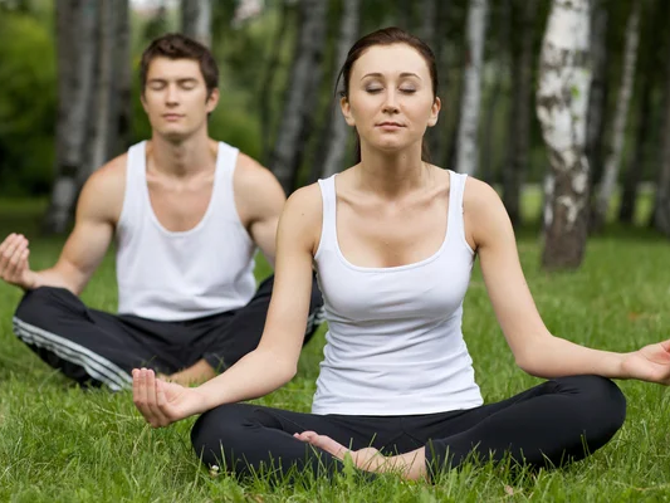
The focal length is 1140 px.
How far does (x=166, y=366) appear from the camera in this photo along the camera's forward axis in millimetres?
6074

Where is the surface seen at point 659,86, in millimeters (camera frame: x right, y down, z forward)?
(8580, -4374, 30175)

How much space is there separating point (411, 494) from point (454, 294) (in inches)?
30.8

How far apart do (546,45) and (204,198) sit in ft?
17.1

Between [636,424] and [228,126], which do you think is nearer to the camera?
[636,424]

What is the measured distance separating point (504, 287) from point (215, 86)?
2.66 m

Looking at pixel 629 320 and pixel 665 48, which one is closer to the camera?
pixel 629 320

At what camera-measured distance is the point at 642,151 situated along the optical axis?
2537 cm

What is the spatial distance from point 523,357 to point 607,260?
8133mm

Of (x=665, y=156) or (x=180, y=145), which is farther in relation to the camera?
(x=665, y=156)

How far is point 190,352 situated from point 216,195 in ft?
2.76

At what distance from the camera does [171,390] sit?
349 centimetres

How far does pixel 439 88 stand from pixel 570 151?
21.5 feet

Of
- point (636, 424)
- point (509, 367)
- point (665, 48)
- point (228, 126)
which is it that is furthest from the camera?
point (228, 126)

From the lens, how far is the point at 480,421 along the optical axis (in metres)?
3.81

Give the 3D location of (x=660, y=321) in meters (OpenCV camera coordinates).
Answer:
(2.05, 0.44, 7.19)

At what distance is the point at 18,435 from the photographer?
4.30 m

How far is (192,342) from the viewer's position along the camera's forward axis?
19.9 ft

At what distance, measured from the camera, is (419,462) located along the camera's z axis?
3751mm

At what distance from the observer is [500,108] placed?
51940 mm

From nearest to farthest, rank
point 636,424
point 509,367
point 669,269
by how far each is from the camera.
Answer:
point 636,424 → point 509,367 → point 669,269

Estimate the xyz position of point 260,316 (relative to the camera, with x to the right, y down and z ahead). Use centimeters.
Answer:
(-39, 34, 596)

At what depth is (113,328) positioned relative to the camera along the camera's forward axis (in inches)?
236
